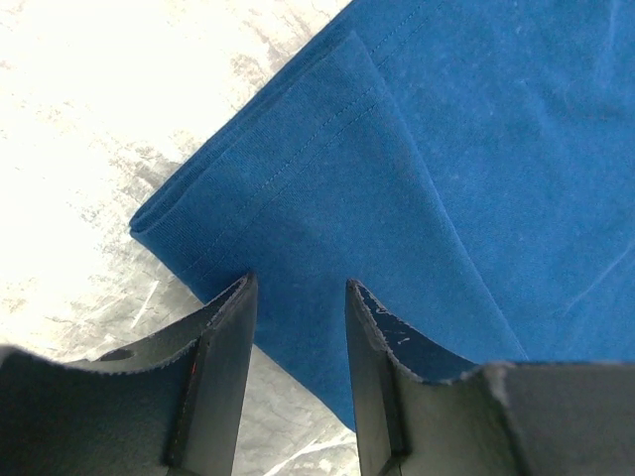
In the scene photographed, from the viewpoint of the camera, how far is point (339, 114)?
152 millimetres

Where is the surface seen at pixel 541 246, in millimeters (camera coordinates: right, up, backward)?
(127, -3, -218)

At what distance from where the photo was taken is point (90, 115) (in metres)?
0.13

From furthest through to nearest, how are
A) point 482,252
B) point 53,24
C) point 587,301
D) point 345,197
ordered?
point 587,301
point 482,252
point 345,197
point 53,24

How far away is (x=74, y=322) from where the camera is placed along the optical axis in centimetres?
14.0

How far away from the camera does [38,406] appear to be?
0.04 metres

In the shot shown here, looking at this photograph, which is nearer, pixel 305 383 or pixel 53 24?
pixel 53 24

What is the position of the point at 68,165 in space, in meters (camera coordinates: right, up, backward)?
(-0.083, 0.025, -0.129)

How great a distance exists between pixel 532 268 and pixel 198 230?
183 mm

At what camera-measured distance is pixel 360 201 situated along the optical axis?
16.6cm

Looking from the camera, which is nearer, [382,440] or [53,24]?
[382,440]

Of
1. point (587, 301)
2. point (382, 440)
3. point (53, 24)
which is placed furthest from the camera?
point (587, 301)

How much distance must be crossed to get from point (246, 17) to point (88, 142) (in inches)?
2.79

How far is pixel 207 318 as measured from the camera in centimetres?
9.9

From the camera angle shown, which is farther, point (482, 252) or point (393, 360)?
point (482, 252)

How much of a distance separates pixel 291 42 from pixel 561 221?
0.583 feet

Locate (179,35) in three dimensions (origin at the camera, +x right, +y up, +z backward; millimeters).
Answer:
(-47, 71, -133)

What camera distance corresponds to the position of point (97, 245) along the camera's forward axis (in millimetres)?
137

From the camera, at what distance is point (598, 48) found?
0.656ft

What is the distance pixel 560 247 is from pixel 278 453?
7.54 inches

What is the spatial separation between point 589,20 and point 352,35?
0.442 feet

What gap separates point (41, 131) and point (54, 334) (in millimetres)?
71

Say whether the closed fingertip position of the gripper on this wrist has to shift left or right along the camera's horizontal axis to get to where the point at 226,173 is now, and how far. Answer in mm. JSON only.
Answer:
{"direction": "left", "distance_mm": 27}

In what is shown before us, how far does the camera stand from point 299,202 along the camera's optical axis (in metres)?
0.16

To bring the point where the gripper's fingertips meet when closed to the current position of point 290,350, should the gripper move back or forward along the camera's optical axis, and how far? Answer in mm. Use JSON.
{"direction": "forward", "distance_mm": 22}

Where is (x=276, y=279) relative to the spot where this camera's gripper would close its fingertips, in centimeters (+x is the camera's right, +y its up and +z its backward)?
(-1.0, 0.2, -1.1)

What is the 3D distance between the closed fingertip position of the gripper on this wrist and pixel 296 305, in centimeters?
2.0
